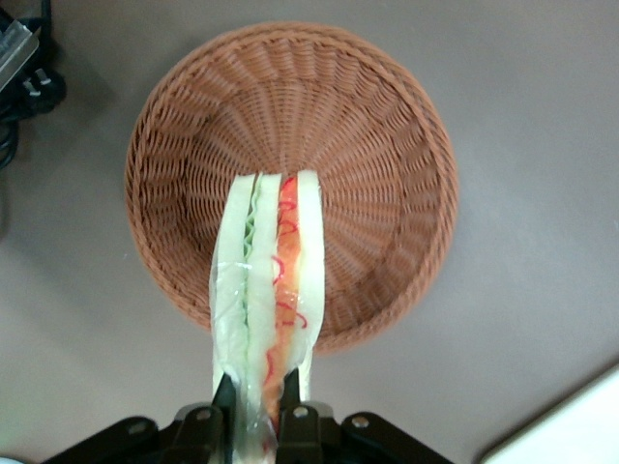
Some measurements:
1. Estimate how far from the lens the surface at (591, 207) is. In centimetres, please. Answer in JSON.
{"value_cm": 35.9}
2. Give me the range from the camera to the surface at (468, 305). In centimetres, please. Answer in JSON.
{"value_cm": 39.3}
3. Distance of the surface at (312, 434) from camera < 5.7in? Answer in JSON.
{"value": true}
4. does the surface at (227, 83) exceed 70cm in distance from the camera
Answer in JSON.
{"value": false}
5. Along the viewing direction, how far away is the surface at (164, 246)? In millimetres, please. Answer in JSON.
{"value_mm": 361}
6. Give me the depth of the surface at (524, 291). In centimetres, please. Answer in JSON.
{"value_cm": 38.4}
